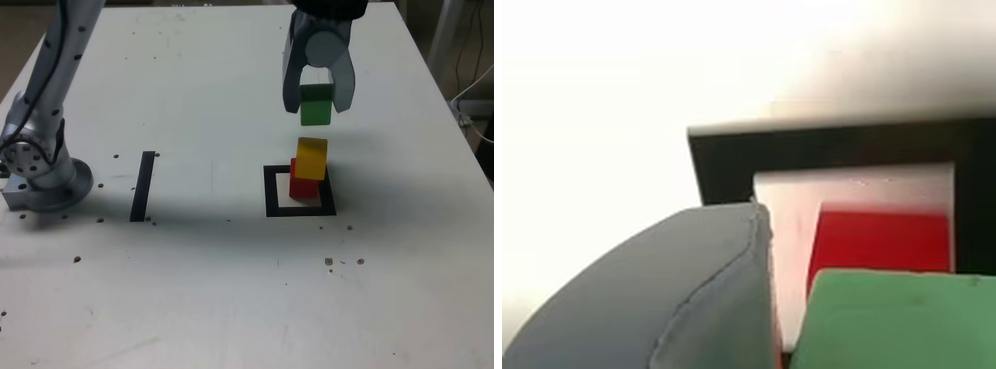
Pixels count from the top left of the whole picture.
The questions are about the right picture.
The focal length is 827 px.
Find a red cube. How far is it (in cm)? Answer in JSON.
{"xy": [881, 237], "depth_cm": 24.7}
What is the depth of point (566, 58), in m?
0.242
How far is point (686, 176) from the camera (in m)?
0.261
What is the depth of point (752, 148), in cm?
25.1
